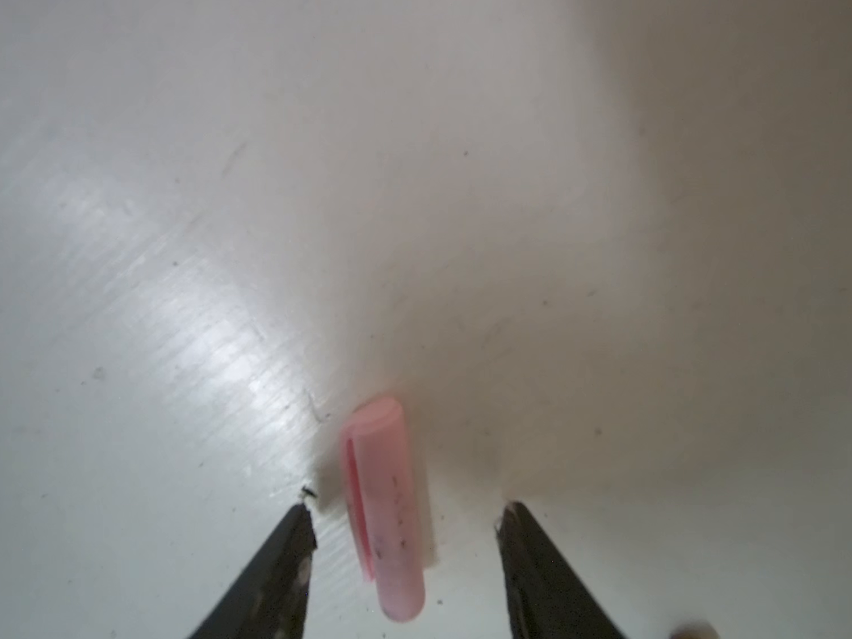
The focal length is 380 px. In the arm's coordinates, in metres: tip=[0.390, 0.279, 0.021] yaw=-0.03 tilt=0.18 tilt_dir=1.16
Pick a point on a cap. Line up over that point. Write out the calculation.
Cap: pixel (389, 510)
Spot straight below the gripper: (402, 523)
Gap right in the picture ≈ -0.003 m
Gap up in the picture ≈ 0.004 m
Picture right, in the arm's axes = (cos(yaw), sin(yaw)) = (cos(-0.03), sin(-0.03)) = (1.000, -0.030)
Picture up, in the arm's axes = (-sin(yaw), cos(yaw)) = (0.030, 1.000)
Move = gap right × picture right + gap up × picture up = -0.003 × (1.000, -0.030) + 0.004 × (0.030, 1.000) = (-0.003, 0.004) m
New position = tip + move = (0.390, 0.279) + (-0.003, 0.004) = (0.387, 0.283) m
Length of the move = √((-0.003)² + 0.004²) = 0.005 m
Lined up before the move (within 0.02 m)? 0.005 < 0.02, so yes
